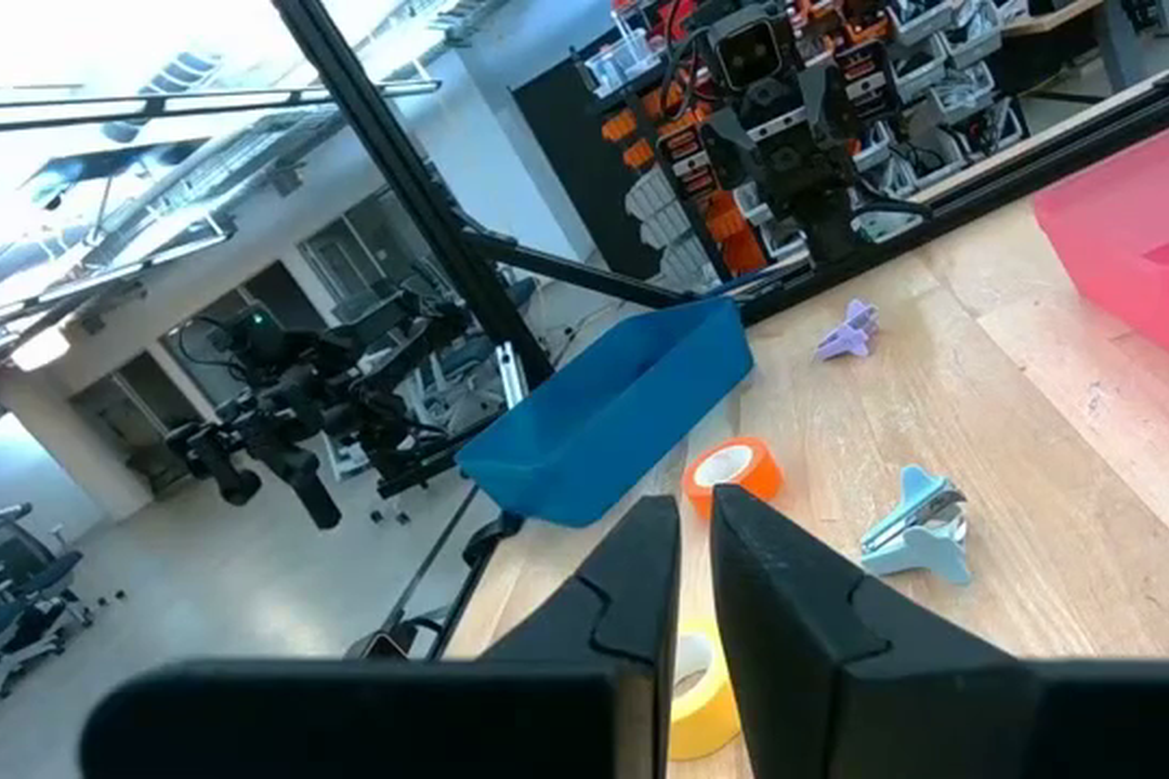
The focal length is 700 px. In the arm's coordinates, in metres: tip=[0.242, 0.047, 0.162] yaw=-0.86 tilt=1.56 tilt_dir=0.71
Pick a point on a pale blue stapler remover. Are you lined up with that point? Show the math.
Pale blue stapler remover: at (914, 539)
Where the gripper would land if lowered vertically: below the image
Offset right in the image ≈ 0.042 m
Offset up in the image ≈ 0.147 m
Image right, in the arm's axes = (cos(yaw), sin(yaw)) = (cos(-0.86), sin(-0.86)) = (0.652, -0.758)
Image up, in the arm's axes = (-sin(yaw), cos(yaw)) = (0.758, 0.652)
Move = offset right × image right + offset up × image up = 0.042 × (0.652, -0.758) + 0.147 × (0.758, 0.652) = (0.139, 0.064) m
Target = tip + move = (0.242, 0.047) + (0.139, 0.064) = (0.381, 0.111) m
Length of the move = √(0.139² + 0.064²) = 0.153 m
Lined up (within 0.02 m)? 0.153 ≥ 0.02, so no
